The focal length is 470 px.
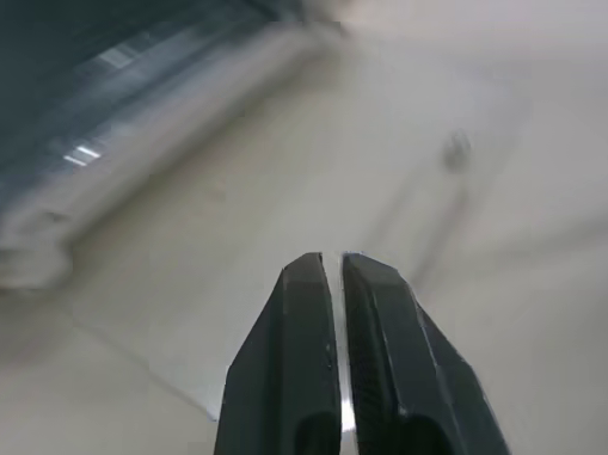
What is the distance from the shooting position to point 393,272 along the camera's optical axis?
8.3 centimetres

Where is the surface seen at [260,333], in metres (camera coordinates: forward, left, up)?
(0.069, 0.006, -0.016)

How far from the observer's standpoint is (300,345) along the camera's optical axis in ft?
0.21

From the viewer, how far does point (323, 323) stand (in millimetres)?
67

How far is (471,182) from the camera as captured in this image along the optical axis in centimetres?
27.5

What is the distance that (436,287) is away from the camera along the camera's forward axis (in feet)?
0.75

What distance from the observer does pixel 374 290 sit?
0.08 m

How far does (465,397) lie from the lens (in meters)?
0.06

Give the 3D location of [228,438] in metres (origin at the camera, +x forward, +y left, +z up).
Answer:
(0.058, 0.009, -0.026)

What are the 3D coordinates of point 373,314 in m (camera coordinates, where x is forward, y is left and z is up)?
(0.072, -0.011, -0.013)

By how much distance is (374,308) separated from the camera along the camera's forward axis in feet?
0.24

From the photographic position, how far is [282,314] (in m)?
0.07
